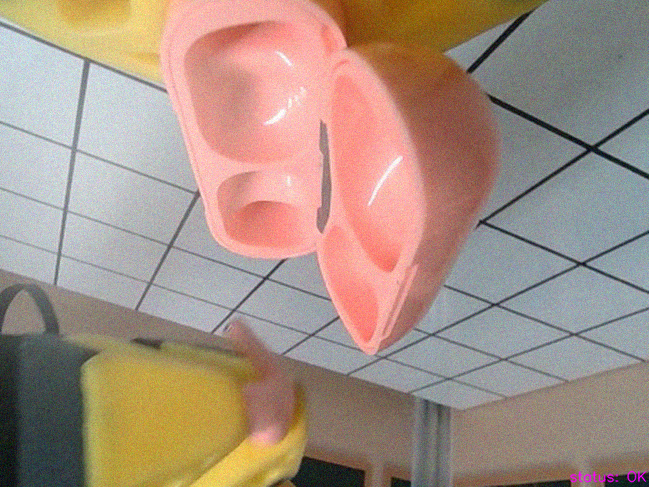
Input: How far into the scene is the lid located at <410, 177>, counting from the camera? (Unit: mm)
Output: 56 mm
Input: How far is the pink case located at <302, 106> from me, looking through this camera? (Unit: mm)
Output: 73 mm
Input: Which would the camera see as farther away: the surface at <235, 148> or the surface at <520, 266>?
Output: The surface at <520, 266>
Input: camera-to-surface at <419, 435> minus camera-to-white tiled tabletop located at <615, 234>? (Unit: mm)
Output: 423 mm
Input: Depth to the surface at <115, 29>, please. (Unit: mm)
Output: 67 mm
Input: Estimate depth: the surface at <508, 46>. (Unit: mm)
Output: 304 mm
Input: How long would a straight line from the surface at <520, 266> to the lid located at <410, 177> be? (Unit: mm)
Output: 461 mm
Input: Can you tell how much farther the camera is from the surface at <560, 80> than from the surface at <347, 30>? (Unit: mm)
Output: 251 mm
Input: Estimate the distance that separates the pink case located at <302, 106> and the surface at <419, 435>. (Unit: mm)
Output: 854 mm
